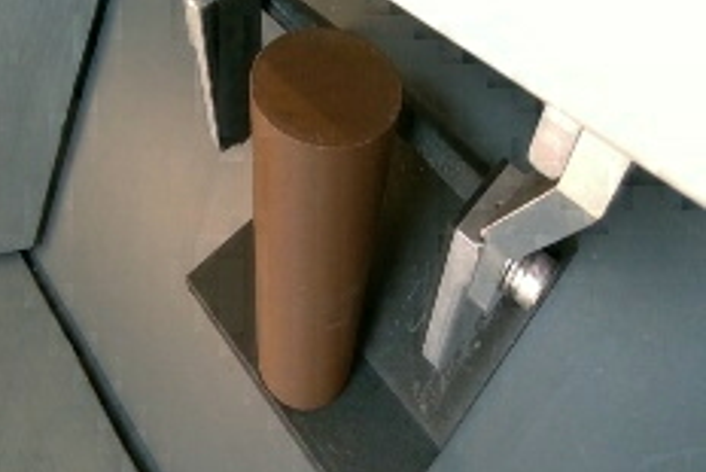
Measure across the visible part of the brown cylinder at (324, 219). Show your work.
Real span ≈ 3.6 cm
Endpoints: (254, 219), (375, 219)
Apparent span = 375 - 254 = 121 px
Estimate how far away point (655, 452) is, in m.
0.159
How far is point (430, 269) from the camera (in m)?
0.190
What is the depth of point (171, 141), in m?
0.270
